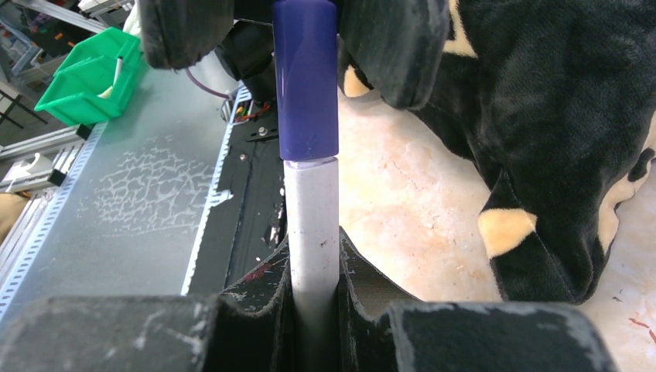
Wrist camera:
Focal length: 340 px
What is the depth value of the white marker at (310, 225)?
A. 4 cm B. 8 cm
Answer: B. 8 cm
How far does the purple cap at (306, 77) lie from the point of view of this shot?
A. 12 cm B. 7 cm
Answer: B. 7 cm
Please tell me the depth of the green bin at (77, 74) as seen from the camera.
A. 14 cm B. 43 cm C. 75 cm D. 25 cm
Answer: C. 75 cm
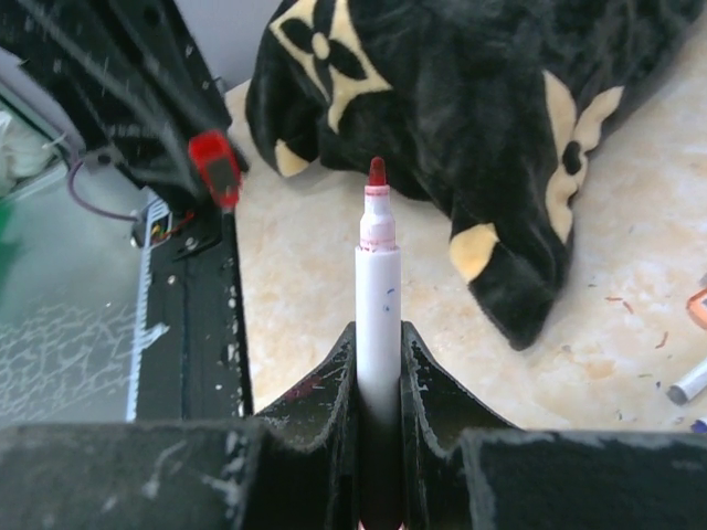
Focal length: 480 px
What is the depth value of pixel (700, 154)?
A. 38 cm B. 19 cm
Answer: A. 38 cm
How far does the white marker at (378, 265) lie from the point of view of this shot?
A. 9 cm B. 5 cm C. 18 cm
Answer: A. 9 cm
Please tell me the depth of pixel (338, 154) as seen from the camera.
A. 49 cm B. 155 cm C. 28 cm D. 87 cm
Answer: A. 49 cm
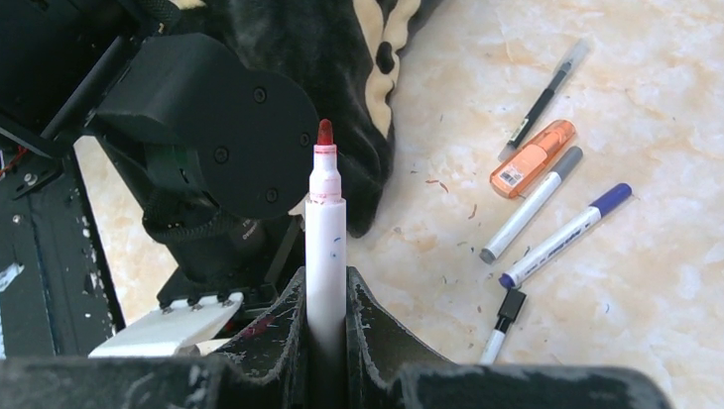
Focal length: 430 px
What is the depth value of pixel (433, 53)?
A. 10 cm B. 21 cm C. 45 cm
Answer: C. 45 cm
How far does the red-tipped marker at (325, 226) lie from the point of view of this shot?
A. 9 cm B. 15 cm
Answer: A. 9 cm
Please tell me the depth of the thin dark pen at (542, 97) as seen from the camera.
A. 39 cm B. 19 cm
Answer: A. 39 cm
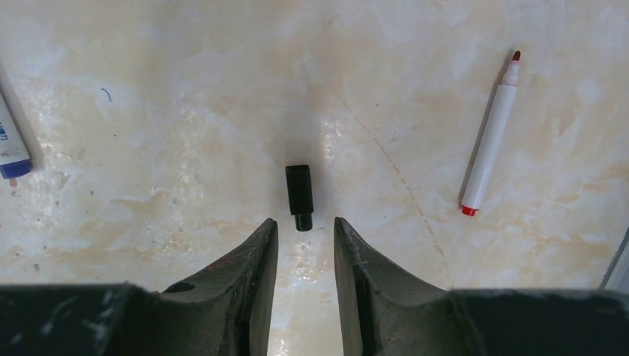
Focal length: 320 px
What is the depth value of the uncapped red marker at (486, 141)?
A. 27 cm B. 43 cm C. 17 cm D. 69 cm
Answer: C. 17 cm
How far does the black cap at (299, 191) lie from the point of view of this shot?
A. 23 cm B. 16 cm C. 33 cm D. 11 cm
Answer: B. 16 cm
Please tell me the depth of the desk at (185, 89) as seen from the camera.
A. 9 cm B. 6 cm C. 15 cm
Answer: C. 15 cm
